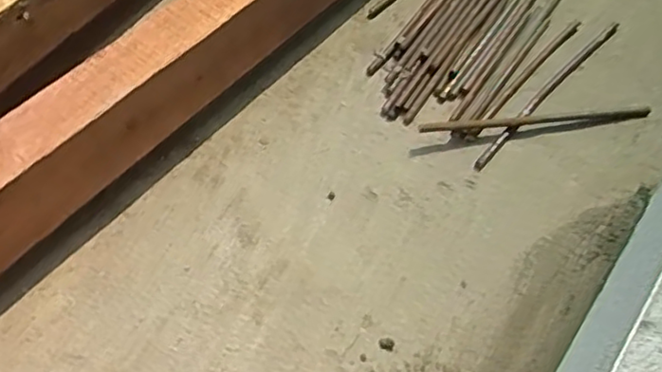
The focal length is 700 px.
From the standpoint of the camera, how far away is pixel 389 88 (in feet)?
1.920

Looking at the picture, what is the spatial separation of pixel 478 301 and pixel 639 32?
30.0 cm

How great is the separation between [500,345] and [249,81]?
28.7 centimetres

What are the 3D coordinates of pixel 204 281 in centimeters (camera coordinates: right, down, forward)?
(-9.1, 6.8, 50.2)

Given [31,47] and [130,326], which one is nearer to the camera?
[130,326]

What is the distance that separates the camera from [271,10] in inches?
21.50

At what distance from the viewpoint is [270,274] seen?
50.3 centimetres

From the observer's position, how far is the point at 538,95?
1.903 feet

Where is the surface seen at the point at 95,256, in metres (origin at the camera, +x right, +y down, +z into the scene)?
(-0.173, 0.052, 0.512)

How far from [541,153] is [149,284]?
1.044ft

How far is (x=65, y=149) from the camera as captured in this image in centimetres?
46.3

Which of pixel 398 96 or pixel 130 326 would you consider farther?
pixel 398 96

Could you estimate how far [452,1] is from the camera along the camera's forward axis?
2.051ft

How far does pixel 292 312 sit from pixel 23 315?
7.41 inches

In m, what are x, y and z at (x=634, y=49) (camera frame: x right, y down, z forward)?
(0.264, -0.118, 0.607)

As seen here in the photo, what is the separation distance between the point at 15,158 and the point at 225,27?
17.4 centimetres

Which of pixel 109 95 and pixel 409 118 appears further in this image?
pixel 409 118

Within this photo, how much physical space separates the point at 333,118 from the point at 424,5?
5.78 inches

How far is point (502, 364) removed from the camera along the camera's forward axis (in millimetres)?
475

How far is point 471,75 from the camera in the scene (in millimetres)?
589

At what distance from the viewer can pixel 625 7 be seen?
2.072ft
